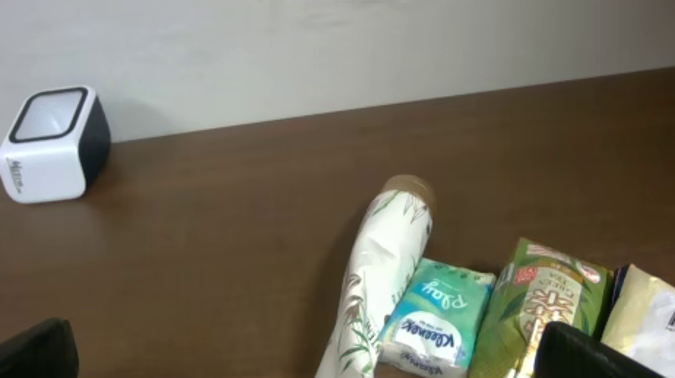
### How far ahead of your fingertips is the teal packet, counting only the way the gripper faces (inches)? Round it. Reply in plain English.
Looking down the gripper's axis, the fingertips are behind the teal packet by 5 inches.

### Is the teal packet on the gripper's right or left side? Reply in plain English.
To grasp the teal packet, the jaws have to slide right.

